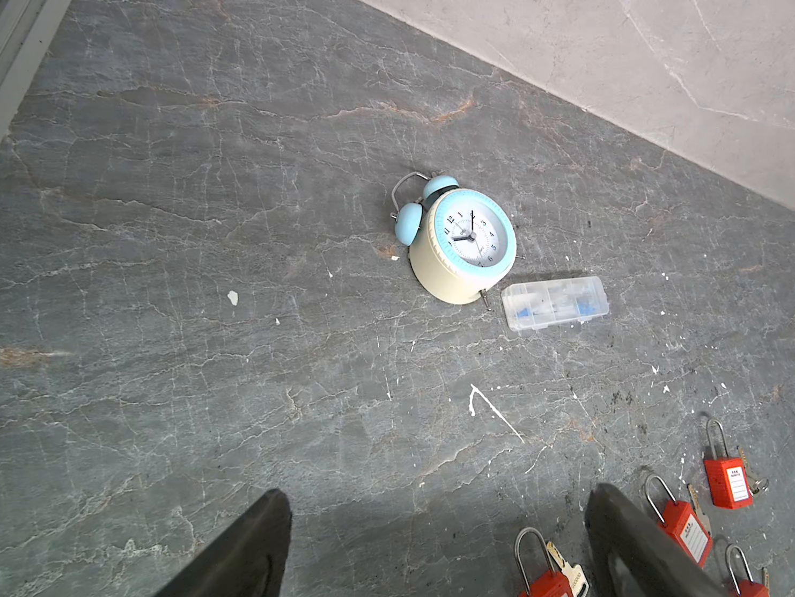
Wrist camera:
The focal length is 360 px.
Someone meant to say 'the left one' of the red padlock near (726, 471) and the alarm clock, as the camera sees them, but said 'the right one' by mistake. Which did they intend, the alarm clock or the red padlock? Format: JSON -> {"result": "the alarm clock"}
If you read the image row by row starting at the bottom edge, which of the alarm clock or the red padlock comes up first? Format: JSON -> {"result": "the red padlock"}
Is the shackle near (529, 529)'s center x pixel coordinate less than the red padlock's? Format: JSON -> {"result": "yes"}
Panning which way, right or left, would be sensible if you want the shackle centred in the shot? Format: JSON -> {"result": "right"}
